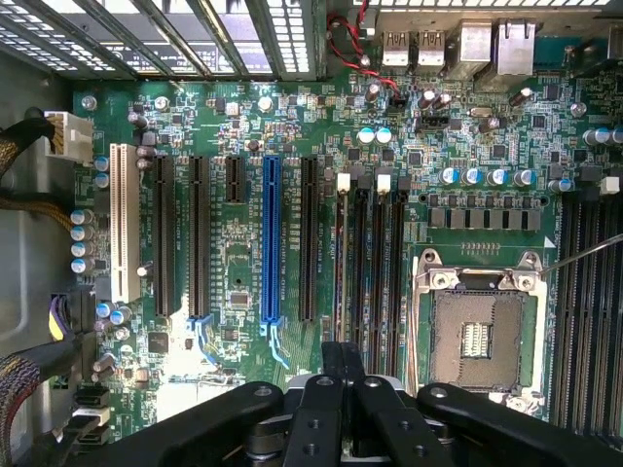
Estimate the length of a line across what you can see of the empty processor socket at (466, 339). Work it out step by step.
True span ≈ 4.8 cm
Endpoints: (434, 338), (519, 343)
Apparent span = √((519 − 434)² + (343 − 338)²) = 85 px
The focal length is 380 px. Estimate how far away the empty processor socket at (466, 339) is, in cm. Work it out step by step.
Depth = focal length × true span / apparent span = 380 × 4.8 / 85 = 21.5 cm
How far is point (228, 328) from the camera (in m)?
0.222
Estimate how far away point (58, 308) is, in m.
0.192
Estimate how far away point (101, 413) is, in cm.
22.0
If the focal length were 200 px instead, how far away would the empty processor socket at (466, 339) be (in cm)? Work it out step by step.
Depth = focal length × true span / apparent span = 200 × 4.8 / 85 = 11.3 cm
